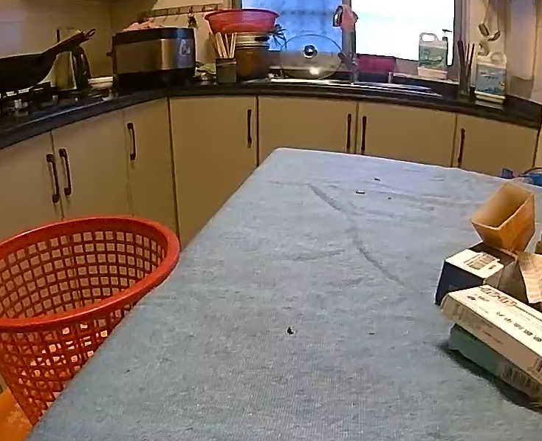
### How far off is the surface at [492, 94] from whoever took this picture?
Looks like 1.82 meters.

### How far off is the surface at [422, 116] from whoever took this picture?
Looks like 1.56 meters.

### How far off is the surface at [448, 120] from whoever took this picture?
Looks like 1.54 meters.

